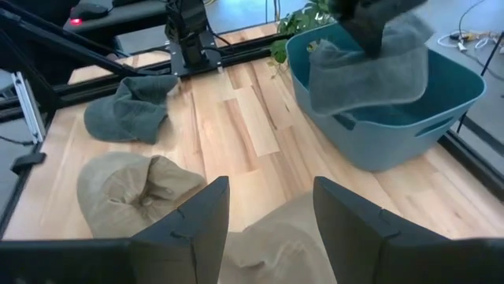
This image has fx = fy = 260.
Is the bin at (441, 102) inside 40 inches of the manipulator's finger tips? Yes
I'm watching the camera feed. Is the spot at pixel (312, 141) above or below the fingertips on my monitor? Above
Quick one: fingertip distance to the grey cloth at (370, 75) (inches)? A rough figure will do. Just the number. 9
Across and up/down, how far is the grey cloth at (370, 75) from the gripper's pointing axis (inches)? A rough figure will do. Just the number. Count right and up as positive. 5, 1
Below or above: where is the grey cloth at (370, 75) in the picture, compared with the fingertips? Above
